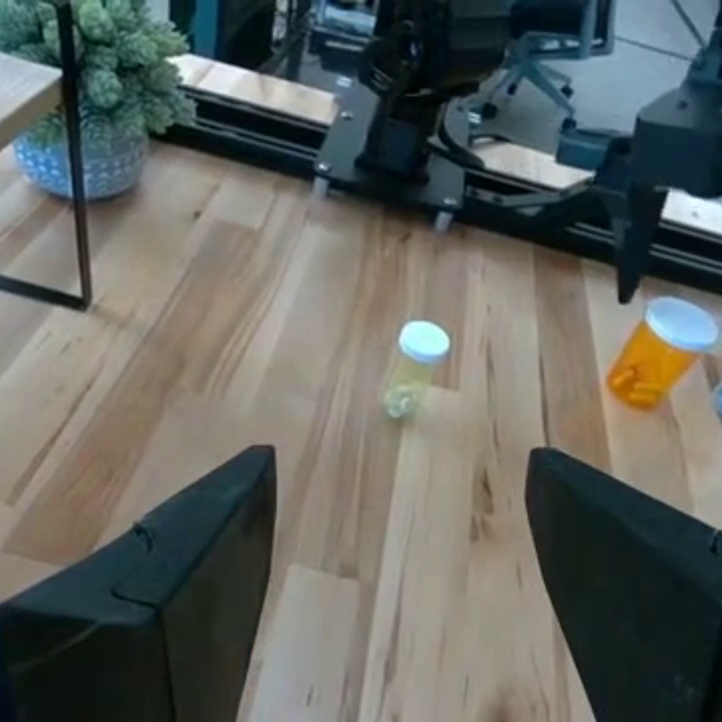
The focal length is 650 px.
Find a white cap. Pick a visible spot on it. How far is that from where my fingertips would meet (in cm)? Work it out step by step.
Where the fingertips would meet: at (415, 480), depth ≈ 11.0 cm
White cap: at (682, 323), depth ≈ 40.3 cm
Ahead = object depth - fingertip depth = 40.3 - 11.0 = 29.3 cm
Right of the fingertips ≈ 19.4 cm
Down from the fingertips ≈ -4.6 cm
Total distance = √(ahead² + right² + down²) = √(29.3² + 19.4² + (-4.6)²) = 35.4 cm
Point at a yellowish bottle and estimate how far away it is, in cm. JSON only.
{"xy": [424, 339], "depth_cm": 34.7}
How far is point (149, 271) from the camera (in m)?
0.430
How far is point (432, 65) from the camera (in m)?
0.456
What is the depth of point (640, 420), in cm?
42.8
